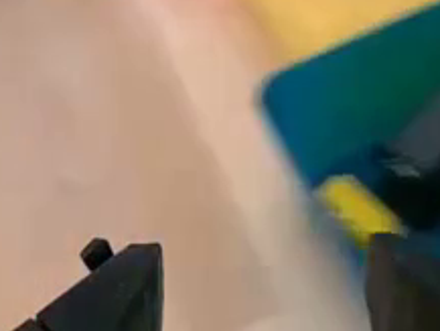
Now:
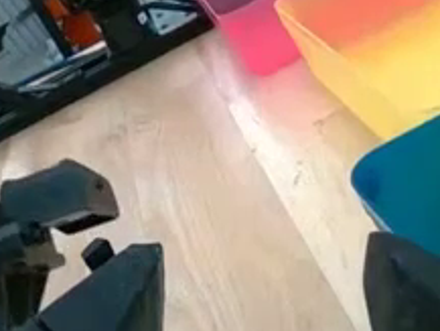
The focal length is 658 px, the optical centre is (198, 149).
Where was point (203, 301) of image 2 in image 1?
[104, 182]
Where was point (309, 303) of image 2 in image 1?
[203, 194]
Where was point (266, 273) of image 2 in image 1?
[164, 160]
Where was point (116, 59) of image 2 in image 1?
out of view
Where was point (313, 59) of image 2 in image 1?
out of view
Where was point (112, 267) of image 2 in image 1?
on the gripper
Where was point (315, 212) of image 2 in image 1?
[212, 104]
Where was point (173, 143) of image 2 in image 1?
[71, 8]
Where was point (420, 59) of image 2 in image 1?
out of view
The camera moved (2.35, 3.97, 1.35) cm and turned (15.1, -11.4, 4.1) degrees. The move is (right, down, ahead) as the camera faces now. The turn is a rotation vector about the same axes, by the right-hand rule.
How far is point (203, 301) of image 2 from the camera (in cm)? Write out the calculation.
In image 1: (104, 182)
Lens distortion: small
Without the rotation = (104, 182) rotated by (-15.1, 11.4, -4.1) degrees = (244, 364)
Disparity in y = 364 - 301 = 63 px
Pixels from centre = 364 - 149 = 215 px
Depth = (focal length * move down - pixels from centre * move ahead) / disparity = (658 * 3.97 - 215 * 1.35) / 63 = (2612.26 - 290.25) / 63 = 2322.01 / 63 = 36.9 cm
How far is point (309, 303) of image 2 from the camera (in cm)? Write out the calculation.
In image 1: (203, 194)
Lens distortion: small
Without the rotation = (203, 194) rotated by (-15.1, 11.4, -4.1) degrees = (351, 374)
Disparity in y = 374 - 303 = 71 px
Pixels from centre = 374 - 149 = 225 px
Depth = (focal length * move down - pixels from centre * move ahead) / disparity = (658 * 3.97 - 225 * 1.35) / 71 = (2612.26 - 303.75) / 71 = 2308.51 / 71 = 32.5 cm
